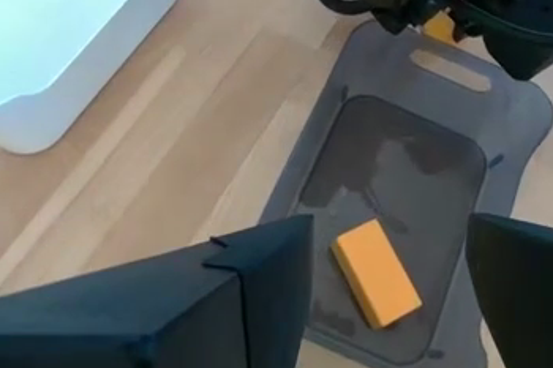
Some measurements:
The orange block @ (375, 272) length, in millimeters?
~61 mm
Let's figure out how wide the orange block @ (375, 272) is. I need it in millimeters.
~34 mm
